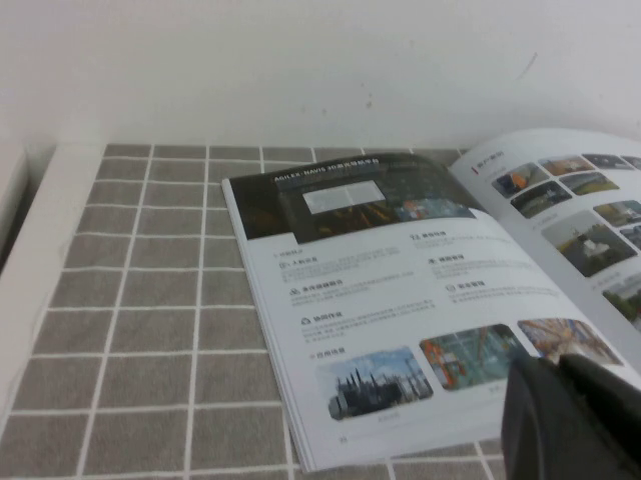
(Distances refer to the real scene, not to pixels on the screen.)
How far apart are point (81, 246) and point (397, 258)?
22.7 centimetres

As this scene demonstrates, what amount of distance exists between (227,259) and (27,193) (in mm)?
223

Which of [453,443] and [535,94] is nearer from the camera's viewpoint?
[453,443]

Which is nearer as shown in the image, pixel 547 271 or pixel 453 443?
pixel 453 443

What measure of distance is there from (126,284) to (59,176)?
164mm

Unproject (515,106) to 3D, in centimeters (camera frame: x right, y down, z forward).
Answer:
(19.4, -13.8, 59.3)

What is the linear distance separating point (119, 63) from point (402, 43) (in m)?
0.24

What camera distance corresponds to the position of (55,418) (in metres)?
0.32

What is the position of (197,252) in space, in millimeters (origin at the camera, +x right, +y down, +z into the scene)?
(-87, 4, 443)

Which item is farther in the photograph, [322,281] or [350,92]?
[350,92]

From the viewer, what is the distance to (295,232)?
464 mm

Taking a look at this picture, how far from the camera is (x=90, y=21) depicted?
0.49 metres

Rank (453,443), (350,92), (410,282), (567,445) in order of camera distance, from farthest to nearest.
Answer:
(350,92), (410,282), (453,443), (567,445)

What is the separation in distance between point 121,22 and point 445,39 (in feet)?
0.90

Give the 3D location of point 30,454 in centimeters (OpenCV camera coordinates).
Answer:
(-14.0, 10.2, 29.8)

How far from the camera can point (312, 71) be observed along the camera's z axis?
541 mm

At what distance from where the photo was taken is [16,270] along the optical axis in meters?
0.41

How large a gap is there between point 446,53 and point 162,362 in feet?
1.22

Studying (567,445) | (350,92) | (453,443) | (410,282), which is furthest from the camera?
(350,92)

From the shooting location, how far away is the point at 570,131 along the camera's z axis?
57.8 cm

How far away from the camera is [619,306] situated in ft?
1.32

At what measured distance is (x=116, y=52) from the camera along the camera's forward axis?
0.51m

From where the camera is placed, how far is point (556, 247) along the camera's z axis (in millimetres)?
456
